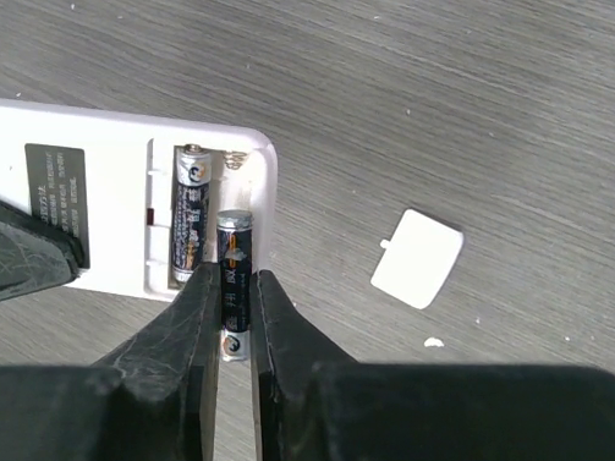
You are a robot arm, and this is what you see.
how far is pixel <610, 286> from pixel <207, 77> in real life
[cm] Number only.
25.0
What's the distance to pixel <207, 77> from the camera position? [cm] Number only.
31.7
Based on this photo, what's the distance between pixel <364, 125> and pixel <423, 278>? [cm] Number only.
9.2
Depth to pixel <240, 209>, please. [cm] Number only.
13.5
